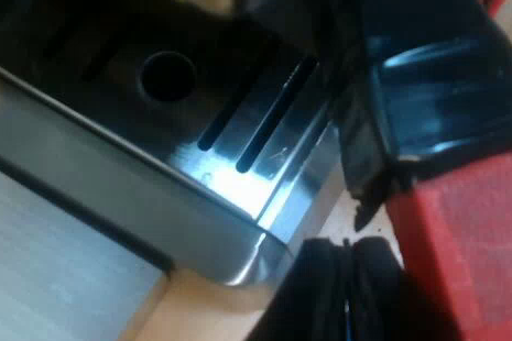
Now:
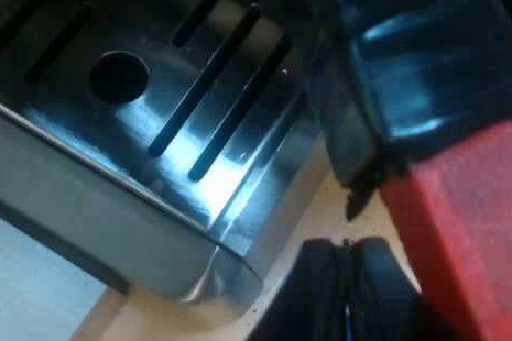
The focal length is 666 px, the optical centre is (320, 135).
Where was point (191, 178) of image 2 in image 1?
[237, 171]
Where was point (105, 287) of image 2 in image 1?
[158, 271]
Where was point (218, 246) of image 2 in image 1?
[264, 234]
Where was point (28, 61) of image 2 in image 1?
[82, 61]
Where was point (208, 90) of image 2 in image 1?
[251, 88]
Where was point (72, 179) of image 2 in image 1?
[126, 172]
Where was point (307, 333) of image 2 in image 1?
on the gripper
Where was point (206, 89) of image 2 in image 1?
[249, 87]
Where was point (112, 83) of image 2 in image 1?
[161, 81]
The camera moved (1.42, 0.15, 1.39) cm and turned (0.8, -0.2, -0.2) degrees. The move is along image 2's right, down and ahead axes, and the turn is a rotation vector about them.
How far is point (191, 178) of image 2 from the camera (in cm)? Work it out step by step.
Same point in image 1: (237, 171)
Lens distortion: small
With the camera's turn undone = (237, 171) rotated by (-0.8, 0.2, 0.2) degrees = (239, 180)
Disparity in x = 239 - 191 = 48 px
Pixels from centre = 239 - 320 = -81 px
Depth = (focal length * move right - pixels from centre * move ahead) / disparity = (666 * 1.42 - (-81) * 1.39) / 48 = (945.72 - (-112.59)) / 48 = 1058.31 / 48 = 22.0 cm
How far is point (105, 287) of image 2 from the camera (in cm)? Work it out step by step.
Same point in image 1: (158, 271)
Lens distortion: small
With the camera's turn undone = (158, 271) rotated by (-0.8, 0.2, 0.2) degrees = (159, 280)
Disparity in x = 159 - 105 = 54 px
Pixels from centre = 159 - 320 = -161 px
Depth = (focal length * move right - pixels from centre * move ahead) / disparity = (666 * 1.42 - (-161) * 1.39) / 54 = (945.72 - (-223.79)) / 54 = 1169.51 / 54 = 21.7 cm
